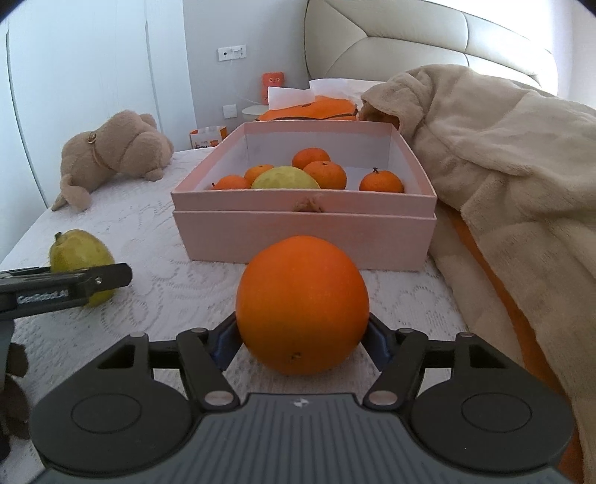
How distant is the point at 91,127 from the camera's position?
2.109 ft

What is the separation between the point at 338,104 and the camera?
0.337m

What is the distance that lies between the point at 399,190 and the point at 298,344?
0.667ft

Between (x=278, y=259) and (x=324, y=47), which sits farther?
(x=324, y=47)

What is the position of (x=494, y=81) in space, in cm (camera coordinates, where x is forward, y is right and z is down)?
(19.8, 20.1, -17.8)

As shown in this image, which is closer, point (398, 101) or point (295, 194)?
point (295, 194)

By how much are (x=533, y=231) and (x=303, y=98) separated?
13.23 inches

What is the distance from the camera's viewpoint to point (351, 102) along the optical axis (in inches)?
13.27

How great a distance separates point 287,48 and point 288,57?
0.059 meters

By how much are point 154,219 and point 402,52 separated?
1480 millimetres

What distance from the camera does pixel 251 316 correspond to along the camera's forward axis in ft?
0.343

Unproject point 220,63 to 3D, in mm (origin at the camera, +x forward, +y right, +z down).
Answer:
(1311, -481, -1102)

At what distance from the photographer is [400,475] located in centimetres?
3.4

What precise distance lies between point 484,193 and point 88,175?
1.637 feet

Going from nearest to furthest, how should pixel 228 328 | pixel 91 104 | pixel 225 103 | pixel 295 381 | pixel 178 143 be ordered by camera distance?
1. pixel 228 328
2. pixel 295 381
3. pixel 91 104
4. pixel 178 143
5. pixel 225 103

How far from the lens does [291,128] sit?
0.327 meters

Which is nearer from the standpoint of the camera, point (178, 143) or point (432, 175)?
point (432, 175)

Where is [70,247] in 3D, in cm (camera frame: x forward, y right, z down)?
(15.1, -17.0, -0.3)

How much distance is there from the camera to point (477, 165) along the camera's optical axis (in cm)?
17.5

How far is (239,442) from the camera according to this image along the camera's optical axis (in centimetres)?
4.3

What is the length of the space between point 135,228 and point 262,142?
0.631 ft

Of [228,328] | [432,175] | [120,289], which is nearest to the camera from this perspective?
[228,328]

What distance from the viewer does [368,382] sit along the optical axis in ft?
0.469
